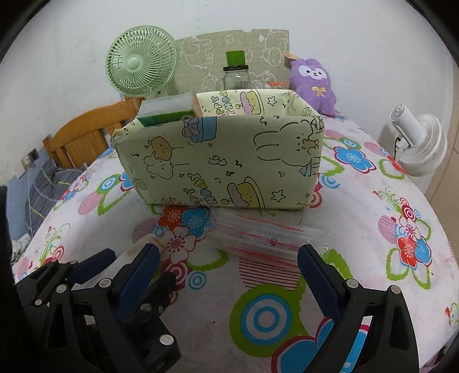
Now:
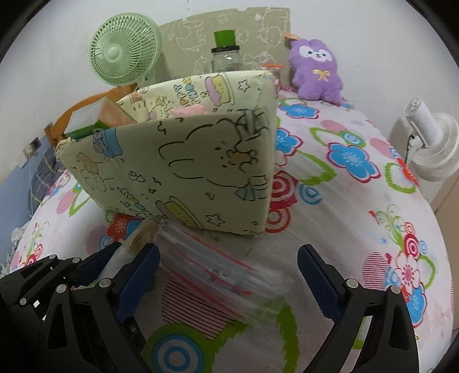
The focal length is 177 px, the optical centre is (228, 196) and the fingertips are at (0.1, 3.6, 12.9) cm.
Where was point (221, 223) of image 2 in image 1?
[281, 198]
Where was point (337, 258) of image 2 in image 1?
[359, 220]
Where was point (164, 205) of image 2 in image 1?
[235, 187]
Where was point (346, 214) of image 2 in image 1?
[358, 193]
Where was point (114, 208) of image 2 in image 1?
[168, 199]
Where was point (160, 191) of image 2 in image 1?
[237, 173]
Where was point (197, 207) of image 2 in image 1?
[267, 185]
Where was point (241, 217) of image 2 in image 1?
[298, 191]
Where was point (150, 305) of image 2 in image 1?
[228, 281]
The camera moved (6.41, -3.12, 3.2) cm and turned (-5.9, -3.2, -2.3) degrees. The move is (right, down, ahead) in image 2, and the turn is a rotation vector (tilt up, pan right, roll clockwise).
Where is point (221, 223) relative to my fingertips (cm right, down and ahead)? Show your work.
Match in image 1: (281, 198)
Lens distortion: small
With the camera's turn undone = (281, 198) rotated by (5.9, 3.2, 2.3) degrees = (292, 182)
Disparity in x = 292 − 221 = 71 px
Pixels from centre = 292 − 228 = 64 px
Depth = (focal length × move right − pixels from centre × move ahead) ÷ disparity = (177 × 6.41 − 64 × 3.2) ÷ 71 = (1134.57 − 204.8) ÷ 71 = 929.77 ÷ 71 = 13.1 cm
Right of the camera = (x − centre x) × depth ÷ focal length = (221 − 228) × 13.1 ÷ 177 = -0.5 cm
Down from the camera = (y − centre y) × depth ÷ focal length = (223 − 196) × 13.1 ÷ 177 = 2.0 cm
From the fingertips = (right, down, depth) − fingertips = (-0.5, 2.0, 13.1) − (0.1, 3.6, 12.9) = (-0.6, -1.6, 0.2) cm
Between the fingers? maybe
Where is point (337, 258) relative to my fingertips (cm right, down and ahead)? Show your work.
Match in image 1: (359, 220)
Lens distortion: too large to triangulate
Estimated depth ≈ 11.1 cm
Right of the camera ≈ 8.4 cm
Down from the camera ≈ 4.8 cm
From the fingertips = (right, down, depth) − fingertips = (8.4, 4.8, 11.1) − (0.1, 3.6, 12.9) = (8.3, 1.2, -1.8) cm
Between the fingers? no
